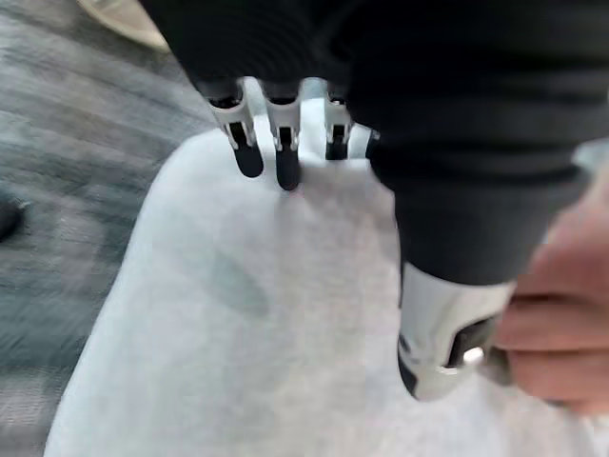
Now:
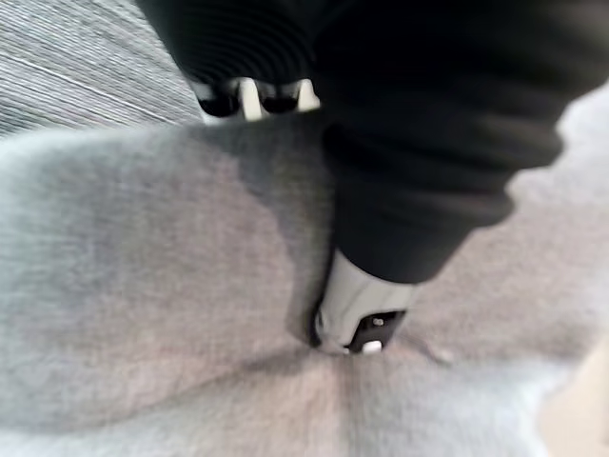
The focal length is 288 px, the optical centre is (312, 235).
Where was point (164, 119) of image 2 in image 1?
hidden
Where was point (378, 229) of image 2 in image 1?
on the gripper
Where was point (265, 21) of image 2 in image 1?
on the gripper
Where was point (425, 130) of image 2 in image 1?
on the gripper
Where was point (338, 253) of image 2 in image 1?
on the gripper
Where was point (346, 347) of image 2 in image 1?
on the gripper
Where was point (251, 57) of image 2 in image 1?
on the gripper
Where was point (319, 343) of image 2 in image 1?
on the gripper
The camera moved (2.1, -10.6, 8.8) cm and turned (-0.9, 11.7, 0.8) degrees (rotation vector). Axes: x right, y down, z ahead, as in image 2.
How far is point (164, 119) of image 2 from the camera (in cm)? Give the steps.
Same point in image 1: hidden, so can't triangulate
Depth by eye ≈ 35.2 cm
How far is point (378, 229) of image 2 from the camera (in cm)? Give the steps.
Same point in image 1: it moves with the camera, so can't triangulate
Depth by eye ≈ 7.2 cm
